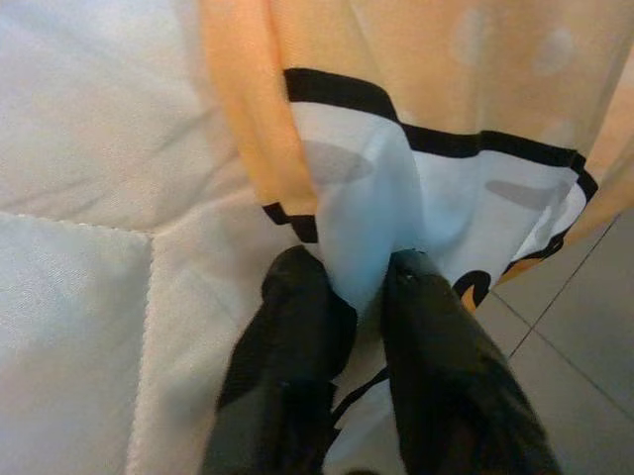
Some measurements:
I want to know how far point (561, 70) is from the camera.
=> 9.4 cm
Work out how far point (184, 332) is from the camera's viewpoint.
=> 9.5 cm
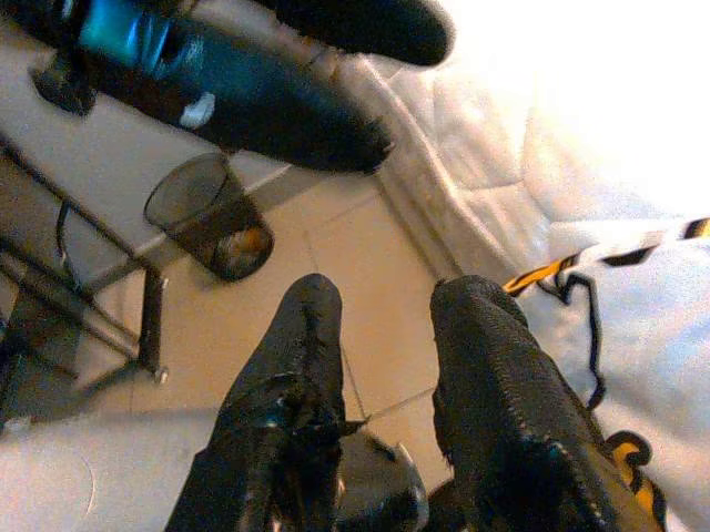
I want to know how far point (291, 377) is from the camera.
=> 6.6 cm
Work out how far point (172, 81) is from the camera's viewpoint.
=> 8.9 cm
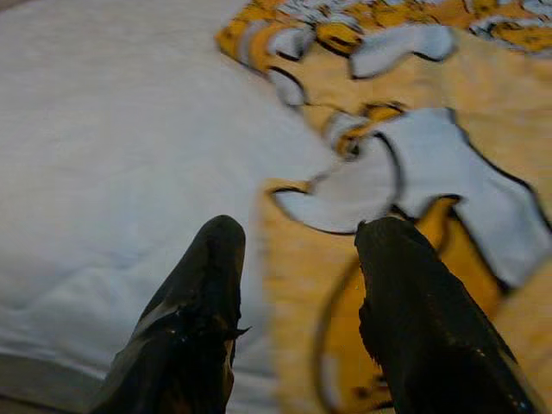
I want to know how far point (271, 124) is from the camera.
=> 43.1 cm
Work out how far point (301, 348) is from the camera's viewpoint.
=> 23.6 cm
